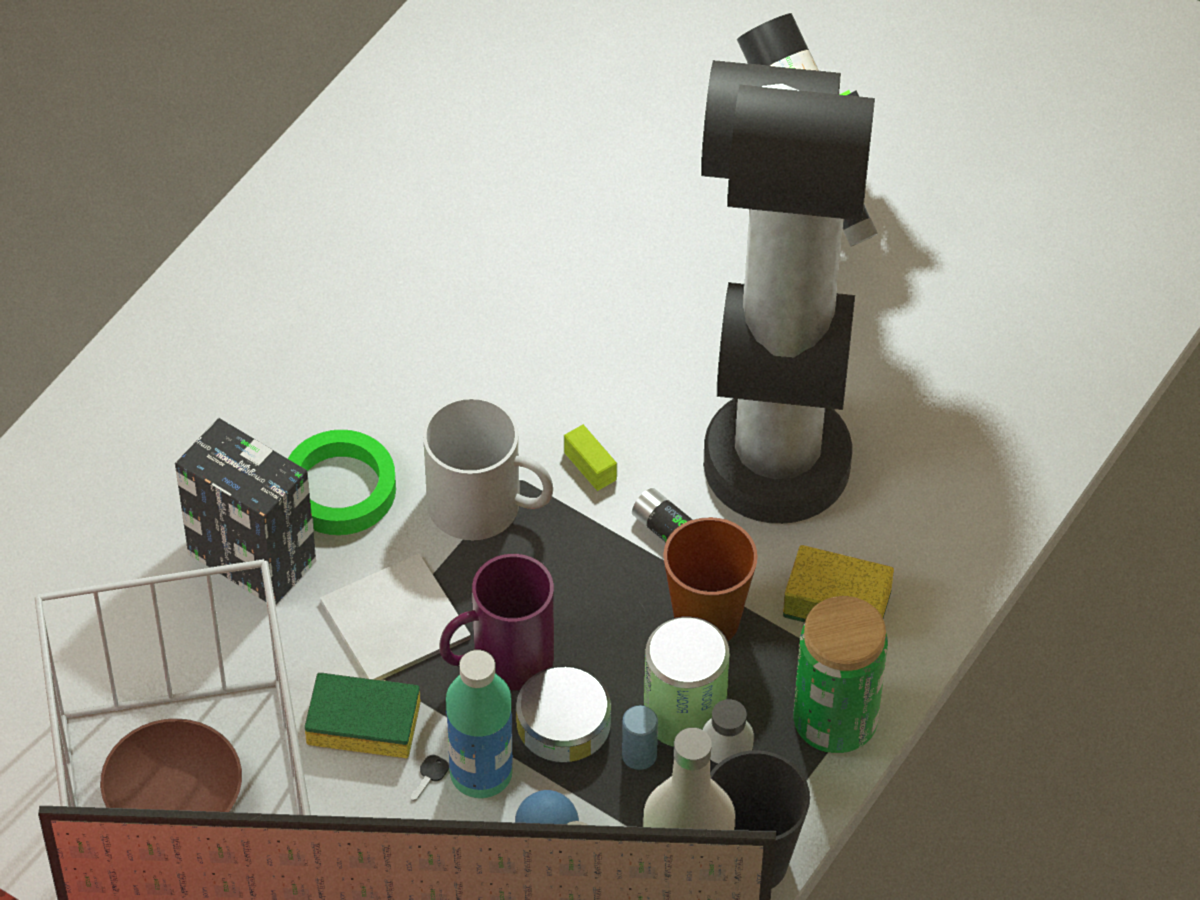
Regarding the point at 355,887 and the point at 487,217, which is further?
the point at 487,217

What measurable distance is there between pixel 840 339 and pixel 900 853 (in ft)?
3.20

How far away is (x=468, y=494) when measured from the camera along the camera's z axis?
3.43 metres

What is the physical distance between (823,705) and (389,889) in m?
0.59

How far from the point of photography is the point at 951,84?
12.571ft

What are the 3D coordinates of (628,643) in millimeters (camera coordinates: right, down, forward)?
(26, 178, 3427)

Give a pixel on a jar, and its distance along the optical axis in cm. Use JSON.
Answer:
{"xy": [840, 674], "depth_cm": 325.1}

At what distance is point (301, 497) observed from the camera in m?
3.38

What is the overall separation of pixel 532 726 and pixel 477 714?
0.393 ft

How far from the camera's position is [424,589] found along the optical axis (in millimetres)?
3452

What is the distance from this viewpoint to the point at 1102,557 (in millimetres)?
4374

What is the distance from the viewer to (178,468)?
11.046ft

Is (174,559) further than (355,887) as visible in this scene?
Yes

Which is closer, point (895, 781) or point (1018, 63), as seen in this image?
point (1018, 63)

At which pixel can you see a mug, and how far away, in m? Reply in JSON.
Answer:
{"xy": [509, 618], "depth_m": 3.425}

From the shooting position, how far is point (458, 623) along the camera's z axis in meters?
3.32

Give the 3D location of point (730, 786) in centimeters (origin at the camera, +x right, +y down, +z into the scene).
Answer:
(11.4, 29.3, 325.1)

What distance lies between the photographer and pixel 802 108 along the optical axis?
10.336 feet

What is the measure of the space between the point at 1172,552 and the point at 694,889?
5.523 ft
